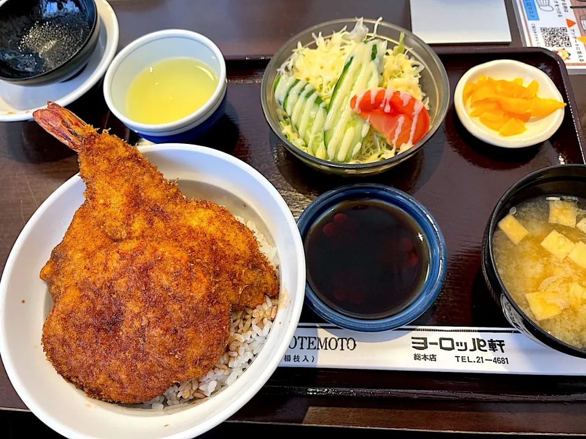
Query: Tell me which of the surface at (112,233) and the cucumber slice at (344,89) sits nearer to the lens.
Result: the surface at (112,233)
Query: Tell me which of the blue ceramic sauce bowl at (429,238) and the white ceramic bowl at (156,53) sits nearer to the lens.
Result: the blue ceramic sauce bowl
Query: Tell me which of the clear glass salad bowl at (387,33) and the surface at (72,264) sits nearer to the lens.
Result: the surface at (72,264)
Query: I want to know how far the surface at (573,125) is from the camera. (Unit: centimeters)
Result: approximately 35.2 centimetres
Query: What is the depth value of the surface at (317,55), in centimeters?
Result: approximately 36.9 centimetres
Query: how far away is the clear glass salad bowl at (387,33) from the blue ceramic sauce bowl at (429,238)
(Unit: centimeters)
Result: approximately 15.5 centimetres
